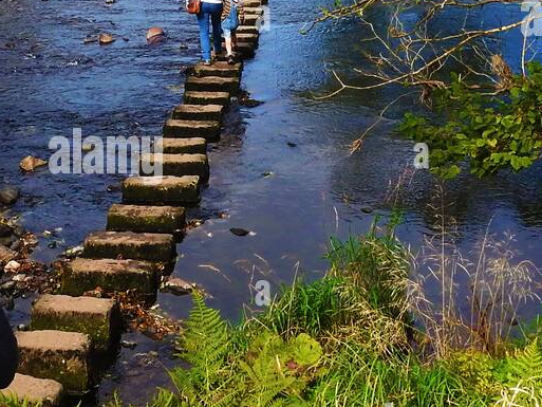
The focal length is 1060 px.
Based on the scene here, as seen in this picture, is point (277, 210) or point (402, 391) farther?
point (277, 210)

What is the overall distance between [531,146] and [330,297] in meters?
2.00

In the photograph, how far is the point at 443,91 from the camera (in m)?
9.15

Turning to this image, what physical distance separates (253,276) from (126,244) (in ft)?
3.73

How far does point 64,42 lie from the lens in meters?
17.8

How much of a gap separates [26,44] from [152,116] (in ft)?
15.5

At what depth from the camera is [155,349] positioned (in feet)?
25.7

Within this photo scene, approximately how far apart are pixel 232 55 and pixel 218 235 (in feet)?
22.8

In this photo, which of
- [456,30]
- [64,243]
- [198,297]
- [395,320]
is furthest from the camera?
[456,30]

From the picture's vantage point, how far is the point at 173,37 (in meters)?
18.2

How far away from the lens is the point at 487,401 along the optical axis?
21.4ft

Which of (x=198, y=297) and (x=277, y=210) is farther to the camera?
(x=277, y=210)

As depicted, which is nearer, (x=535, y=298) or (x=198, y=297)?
(x=198, y=297)

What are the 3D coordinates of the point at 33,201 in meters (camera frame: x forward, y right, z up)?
(10.81, -2.47, 0.02)

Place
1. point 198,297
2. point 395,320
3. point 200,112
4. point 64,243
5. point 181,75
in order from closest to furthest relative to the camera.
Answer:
1. point 198,297
2. point 395,320
3. point 64,243
4. point 200,112
5. point 181,75

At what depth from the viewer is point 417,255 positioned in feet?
32.5

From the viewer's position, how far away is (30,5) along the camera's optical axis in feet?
67.0

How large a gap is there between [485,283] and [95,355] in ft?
11.0

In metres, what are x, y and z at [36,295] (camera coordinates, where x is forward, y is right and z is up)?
(8.64, -1.95, -0.77)

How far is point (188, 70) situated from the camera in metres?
14.8

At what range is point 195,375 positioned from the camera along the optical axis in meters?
4.82

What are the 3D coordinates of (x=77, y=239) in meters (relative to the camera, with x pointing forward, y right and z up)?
(9.88, -1.83, -0.34)

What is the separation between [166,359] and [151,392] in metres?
0.52
